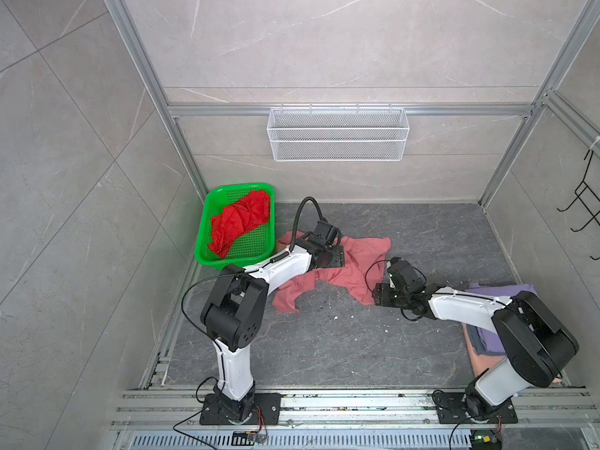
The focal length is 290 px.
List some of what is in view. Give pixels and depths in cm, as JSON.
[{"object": "aluminium rail frame", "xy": [346, 413], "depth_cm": 75.4}, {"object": "red t-shirt in basket", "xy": [255, 208], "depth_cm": 114.7}, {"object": "white wire mesh basket", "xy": [293, 138], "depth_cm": 89.8}]
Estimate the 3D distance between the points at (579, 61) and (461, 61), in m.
0.315
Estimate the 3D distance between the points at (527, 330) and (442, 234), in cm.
68.9
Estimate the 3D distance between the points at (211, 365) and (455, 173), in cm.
109.1
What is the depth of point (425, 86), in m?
0.887
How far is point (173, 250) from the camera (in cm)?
101.5
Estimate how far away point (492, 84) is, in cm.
89.0
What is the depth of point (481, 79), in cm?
88.2
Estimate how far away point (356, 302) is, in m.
0.941
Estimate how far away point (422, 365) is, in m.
0.826
